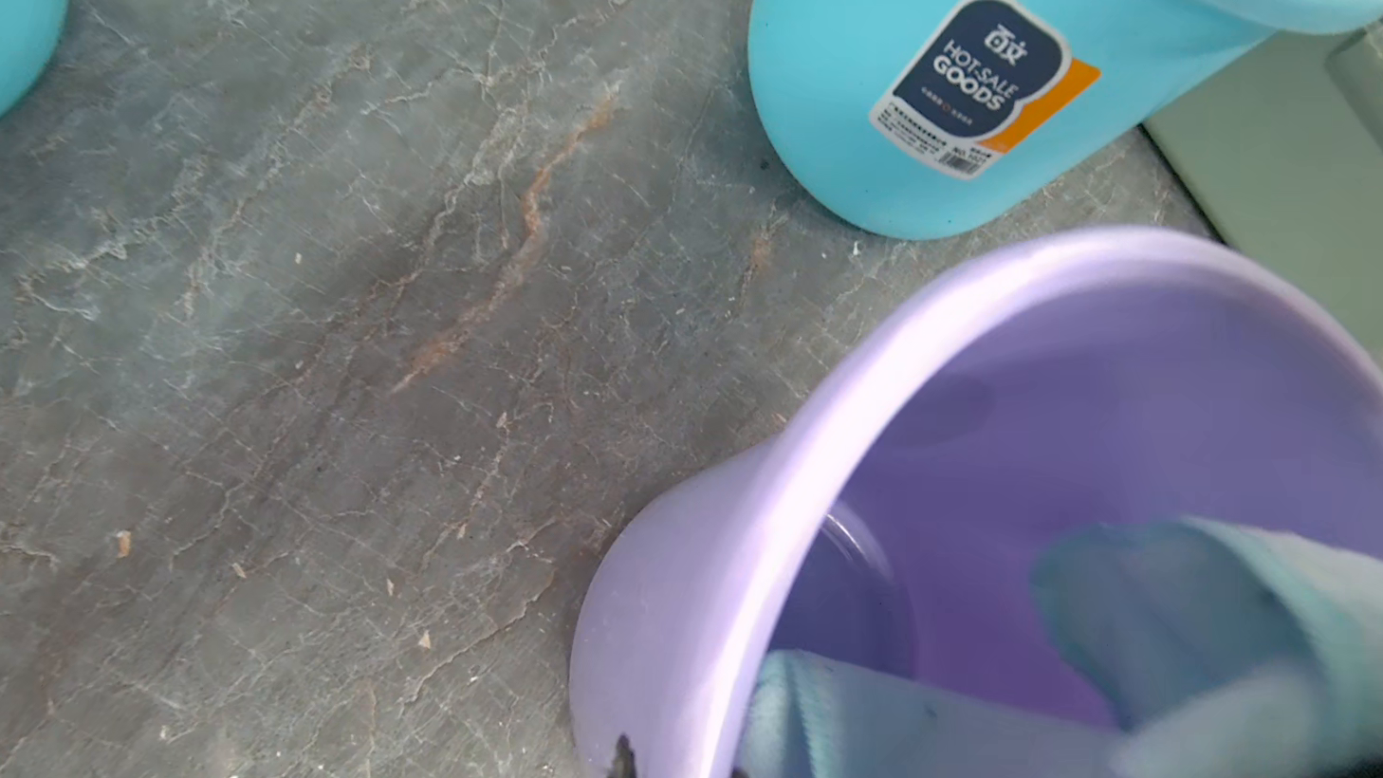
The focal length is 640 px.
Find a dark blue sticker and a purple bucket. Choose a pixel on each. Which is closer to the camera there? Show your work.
Dark blue sticker: pixel (996, 59), depth: about 21.6 cm
Purple bucket: pixel (787, 548), depth: about 8.5 cm
Comparison: 8.5 < 21.6
Closer: purple bucket
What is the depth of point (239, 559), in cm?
24.2
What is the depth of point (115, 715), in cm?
22.4
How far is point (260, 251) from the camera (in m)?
0.26
